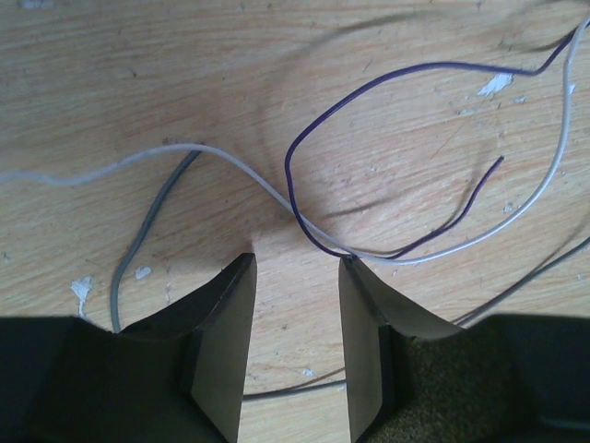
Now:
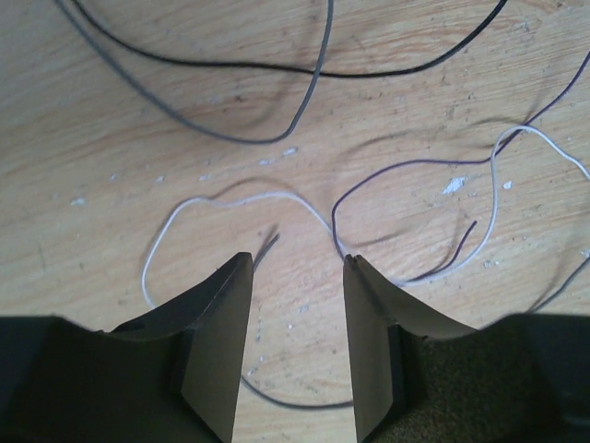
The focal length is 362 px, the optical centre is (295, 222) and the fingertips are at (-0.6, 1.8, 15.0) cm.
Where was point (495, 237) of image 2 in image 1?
[528, 170]
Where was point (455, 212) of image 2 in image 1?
[489, 128]
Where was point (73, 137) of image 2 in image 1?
out of view
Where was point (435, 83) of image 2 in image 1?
out of view
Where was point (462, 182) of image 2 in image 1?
[511, 77]
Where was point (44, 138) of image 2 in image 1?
out of view
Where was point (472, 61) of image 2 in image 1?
out of view
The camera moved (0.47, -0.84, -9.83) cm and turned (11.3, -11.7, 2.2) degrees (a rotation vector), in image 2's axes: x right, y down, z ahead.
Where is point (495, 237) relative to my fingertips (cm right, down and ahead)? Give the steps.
Same point in image 1: (528, 170)
Lens distortion: small
With the camera's turn undone = (528, 170) rotated by (-11.3, 11.7, -2.2) degrees = (645, 227)
Disparity in x = 645 - 495 = 150 px
Pixels from centre = 645 - 295 = 350 px
Depth = (focal length · move right - pixels from centre · move ahead) / disparity = (362 · 0.47 - 350 · (-9.83)) / 150 = (170.14 - (-3440.5)) / 150 = 3610.64 / 150 = 24.1 cm
Right of the camera ≈ 13.5 cm
Down from the camera ≈ 1.0 cm
From the fingertips = (right, down, depth) - fingertips = (13.5, 1.0, 24.1) - (-0.6, 1.8, 15.0) = (14.1, -0.8, 9.1) cm
Would closing now pinch that exact spot? no
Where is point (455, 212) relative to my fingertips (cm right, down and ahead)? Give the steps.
Same point in image 1: (489, 128)
Lens distortion: small
With the camera's turn undone = (489, 128) rotated by (-11.3, 11.7, -2.2) degrees = (585, 184)
Disparity in x = 585 - 455 = 130 px
Pixels from centre = 585 - 295 = 290 px
Depth = (focal length · move right - pixels from centre · move ahead) / disparity = (362 · 0.47 - 290 · (-9.83)) / 130 = (170.14 - (-2850.7)) / 130 = 3020.84 / 130 = 23.2 cm
Right of the camera ≈ 10.4 cm
Down from the camera ≈ -0.6 cm
From the fingertips = (right, down, depth) - fingertips = (10.4, -0.6, 23.2) - (-0.6, 1.8, 15.0) = (11.0, -2.4, 8.2) cm
Would closing now pinch that exact spot? no
